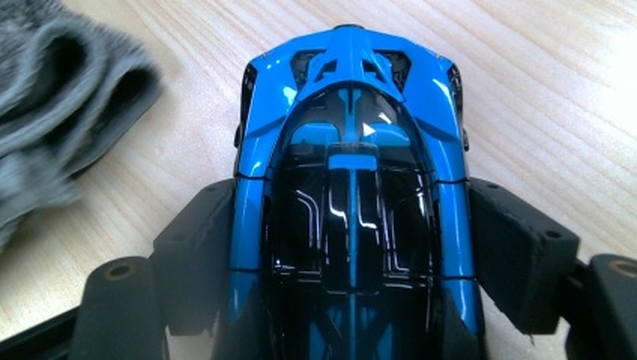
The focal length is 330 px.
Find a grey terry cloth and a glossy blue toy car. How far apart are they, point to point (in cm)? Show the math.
Grey terry cloth: pixel (80, 74), depth ≈ 11.4 cm
Glossy blue toy car: pixel (352, 284), depth ≈ 6.4 cm
Offset in the image plane ≈ 10.7 cm
Depth offset = 11.4 − 6.4 = 5.0 cm
Distance = √(offset in the image plane² + depth offset²) = √(10.7² + 5.0²) = 11.8 cm
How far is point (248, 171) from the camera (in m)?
0.079
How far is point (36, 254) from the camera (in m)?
0.108
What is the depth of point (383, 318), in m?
0.064
